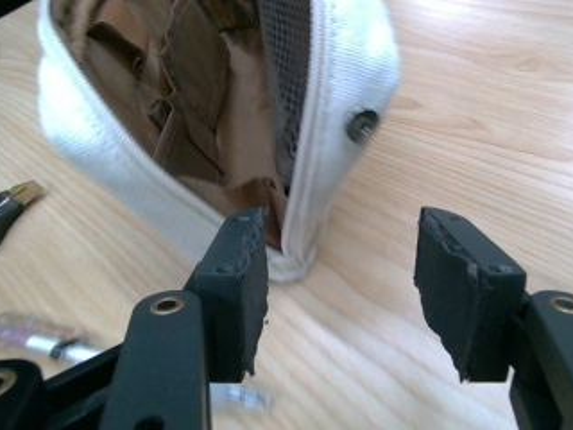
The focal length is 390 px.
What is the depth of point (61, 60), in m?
0.12
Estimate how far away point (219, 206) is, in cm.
13.4
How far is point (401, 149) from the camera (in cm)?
20.3
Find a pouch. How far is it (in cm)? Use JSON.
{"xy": [215, 99], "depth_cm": 23.2}
